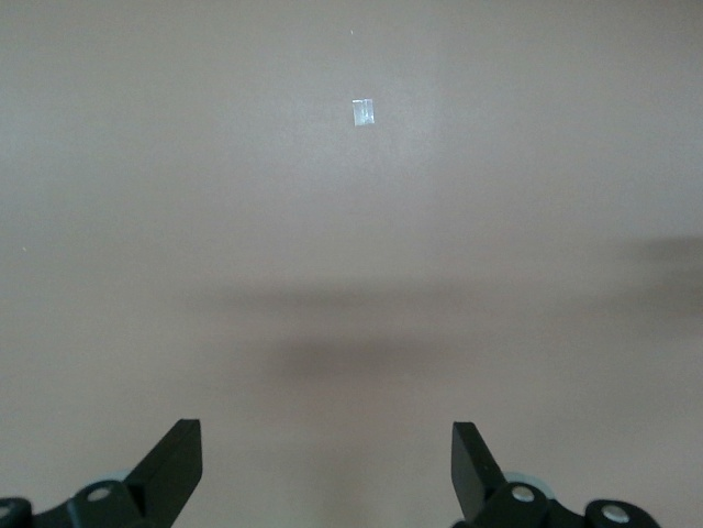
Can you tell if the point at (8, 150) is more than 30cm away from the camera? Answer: Yes.
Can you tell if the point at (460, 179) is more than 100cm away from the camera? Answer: No.
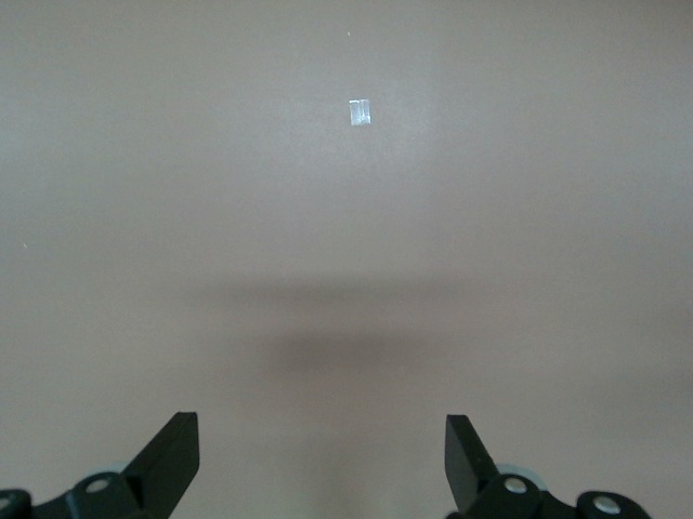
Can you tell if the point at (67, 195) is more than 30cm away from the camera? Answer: Yes.
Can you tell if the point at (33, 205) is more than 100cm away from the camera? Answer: No.
